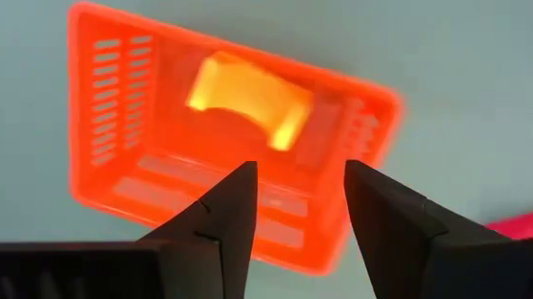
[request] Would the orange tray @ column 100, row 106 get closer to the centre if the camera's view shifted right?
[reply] No
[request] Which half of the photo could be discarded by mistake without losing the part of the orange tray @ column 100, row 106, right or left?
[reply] Right
